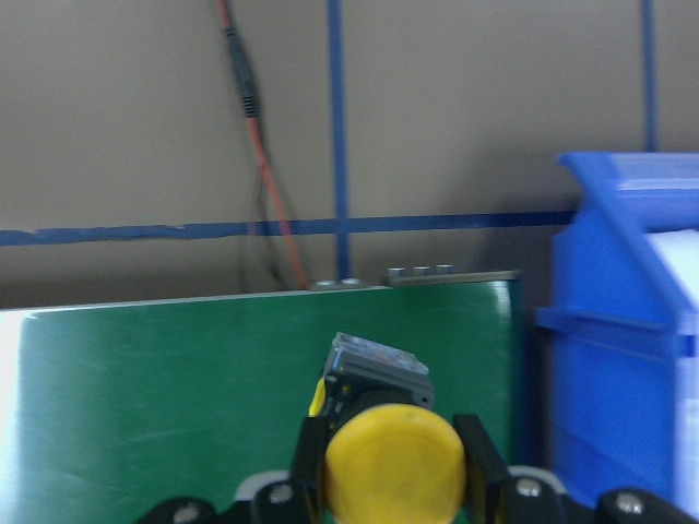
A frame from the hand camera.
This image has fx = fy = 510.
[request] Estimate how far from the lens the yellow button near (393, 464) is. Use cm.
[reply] About 13.1 centimetres from the camera.
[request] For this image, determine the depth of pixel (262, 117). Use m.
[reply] About 0.341 metres.
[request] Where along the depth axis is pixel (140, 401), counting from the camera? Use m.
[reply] The depth is 0.265 metres.
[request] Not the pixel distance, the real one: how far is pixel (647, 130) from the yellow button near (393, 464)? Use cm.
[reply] About 36.0 centimetres.
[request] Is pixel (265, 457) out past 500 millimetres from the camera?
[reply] No
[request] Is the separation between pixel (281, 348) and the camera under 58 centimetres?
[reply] Yes
